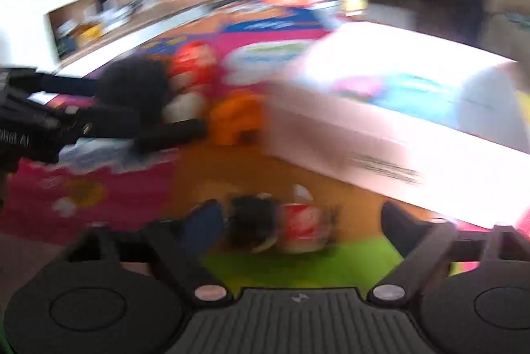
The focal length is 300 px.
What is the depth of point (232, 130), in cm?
26.2
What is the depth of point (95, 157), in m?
0.246
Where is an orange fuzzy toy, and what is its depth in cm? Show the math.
Location: (238, 115)
Edges: (236, 91), (236, 143)
Size in pixels = 143 - 91 = 52 px
Real size ~ 4.8 cm
Depth = focal length * real size / size in pixels = 300 * 4.8 / 52 = 27.7 cm
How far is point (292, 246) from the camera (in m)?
0.161
